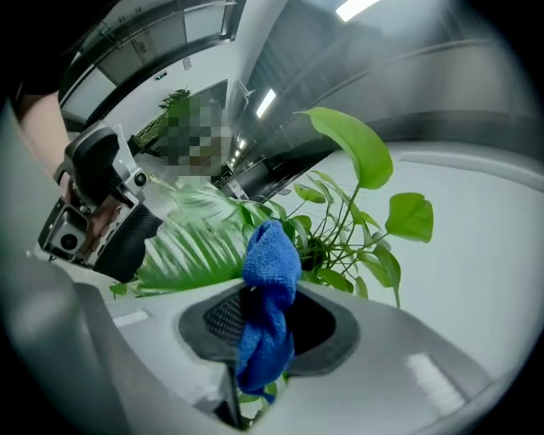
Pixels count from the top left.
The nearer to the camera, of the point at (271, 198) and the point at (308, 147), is the point at (271, 198).
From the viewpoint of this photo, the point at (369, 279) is 0.44 m away.
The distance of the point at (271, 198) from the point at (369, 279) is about 1.65 m.
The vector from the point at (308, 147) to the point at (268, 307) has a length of 3.19 m.
